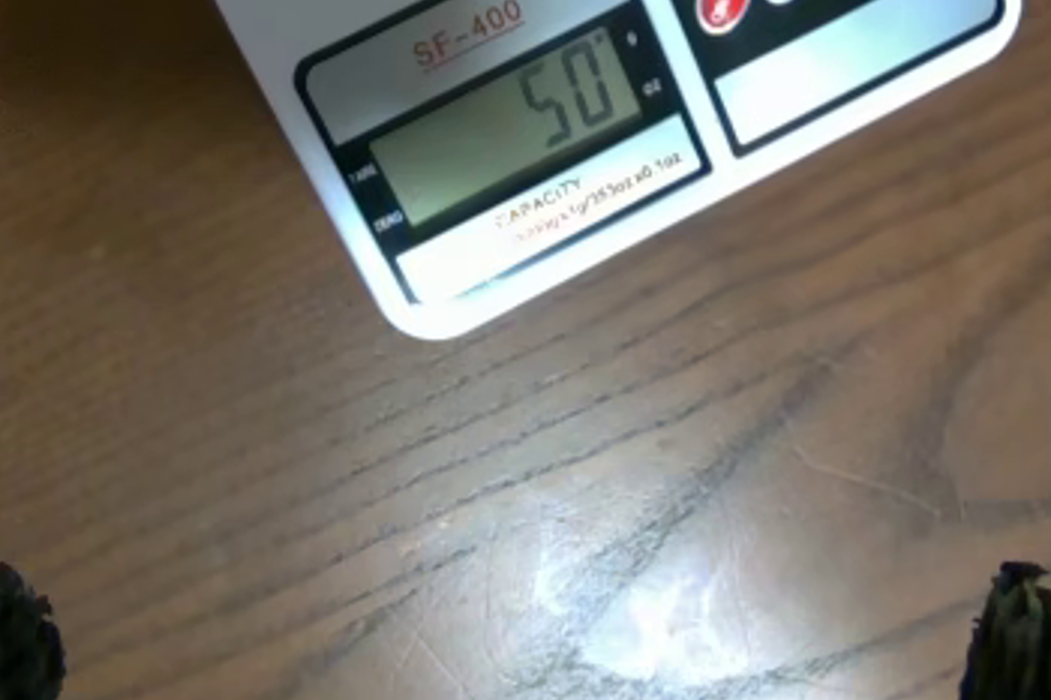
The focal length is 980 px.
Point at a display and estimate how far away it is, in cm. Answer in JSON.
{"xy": [560, 103], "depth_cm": 19.1}
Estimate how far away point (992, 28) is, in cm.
20.6
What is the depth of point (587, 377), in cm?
21.8
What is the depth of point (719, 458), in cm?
22.5
